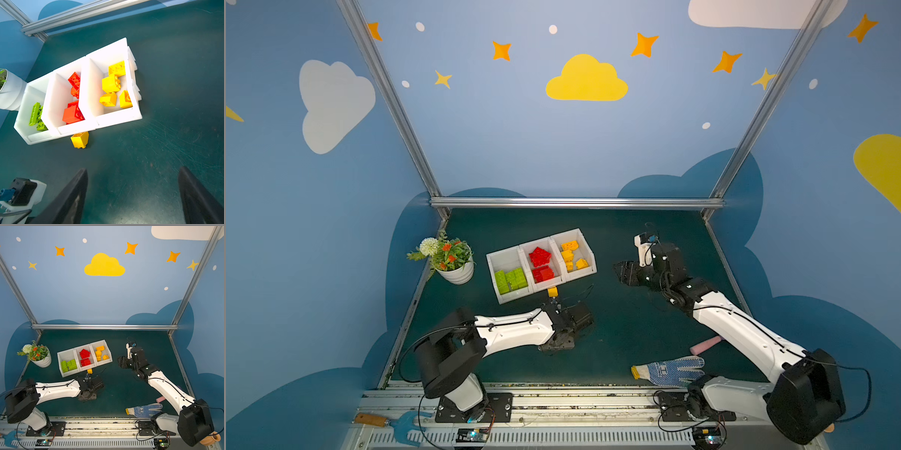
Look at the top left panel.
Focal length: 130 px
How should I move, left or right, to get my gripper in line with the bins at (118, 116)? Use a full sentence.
With the gripper as reference, the bins at (118, 116) sits to the left.
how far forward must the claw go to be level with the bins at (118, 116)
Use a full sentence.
Looking down the gripper's axis, the fingertips are behind the bins at (118, 116) by 0.176 meters.
